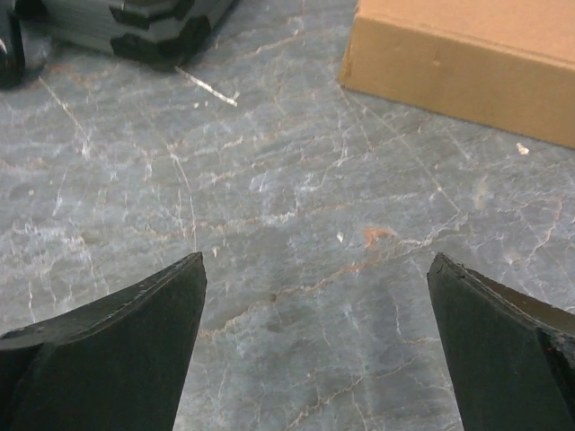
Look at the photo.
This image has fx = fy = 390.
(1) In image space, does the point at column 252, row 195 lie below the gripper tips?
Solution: no
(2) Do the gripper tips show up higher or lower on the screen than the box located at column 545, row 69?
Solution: lower
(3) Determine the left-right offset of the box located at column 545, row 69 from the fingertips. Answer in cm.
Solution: right by 13.1
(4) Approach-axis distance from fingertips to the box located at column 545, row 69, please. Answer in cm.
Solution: 12.3
